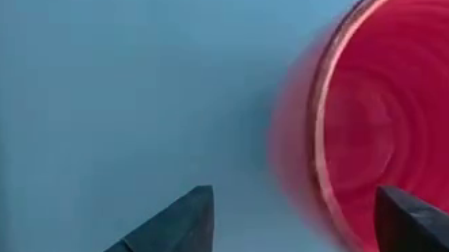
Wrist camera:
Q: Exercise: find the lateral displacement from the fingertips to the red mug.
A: right: 2.2 in
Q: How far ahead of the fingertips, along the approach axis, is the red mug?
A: about 2.5 in
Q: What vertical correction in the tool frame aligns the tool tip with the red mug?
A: up: 0.4 in
